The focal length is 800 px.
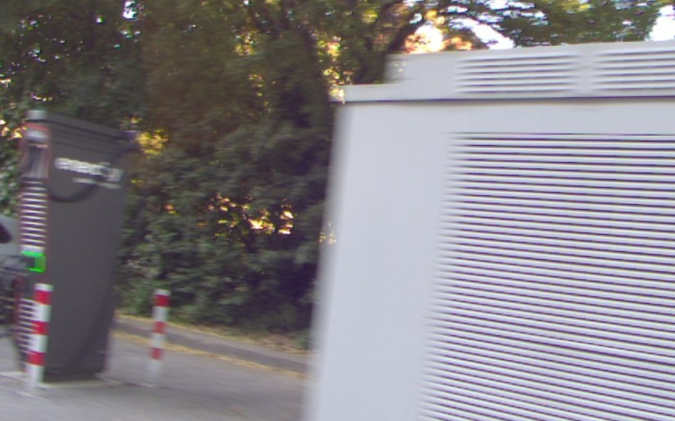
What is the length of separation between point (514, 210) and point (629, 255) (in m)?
0.62

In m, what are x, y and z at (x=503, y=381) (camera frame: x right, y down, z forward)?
(0.79, 0.78, 3.68)

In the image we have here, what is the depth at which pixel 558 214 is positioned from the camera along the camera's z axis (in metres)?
3.62

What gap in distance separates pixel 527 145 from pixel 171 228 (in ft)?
32.7

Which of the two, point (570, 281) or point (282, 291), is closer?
point (570, 281)

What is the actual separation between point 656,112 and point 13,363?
7.42 meters

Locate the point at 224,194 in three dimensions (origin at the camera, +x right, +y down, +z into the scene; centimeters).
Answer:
(-161, -21, 1223)

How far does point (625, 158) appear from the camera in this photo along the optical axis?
3413 mm

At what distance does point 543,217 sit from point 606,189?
1.08ft

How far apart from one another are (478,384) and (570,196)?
38.6 inches

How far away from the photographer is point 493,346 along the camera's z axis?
3.75 meters

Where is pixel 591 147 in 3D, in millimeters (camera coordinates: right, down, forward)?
(1154, -277, 3524)

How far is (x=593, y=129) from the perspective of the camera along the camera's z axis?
3.56 m

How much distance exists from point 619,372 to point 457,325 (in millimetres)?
865

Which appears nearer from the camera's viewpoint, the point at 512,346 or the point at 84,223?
the point at 512,346

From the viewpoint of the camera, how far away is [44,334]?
7056 mm

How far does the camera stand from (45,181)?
7.50m

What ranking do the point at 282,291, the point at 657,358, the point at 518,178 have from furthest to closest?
the point at 282,291, the point at 518,178, the point at 657,358

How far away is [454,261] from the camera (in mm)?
3967

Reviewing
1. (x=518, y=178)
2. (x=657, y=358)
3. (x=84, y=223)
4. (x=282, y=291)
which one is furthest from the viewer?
(x=282, y=291)

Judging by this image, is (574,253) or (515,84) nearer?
(574,253)

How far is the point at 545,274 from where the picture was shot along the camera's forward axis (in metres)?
3.64

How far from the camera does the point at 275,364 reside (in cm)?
971
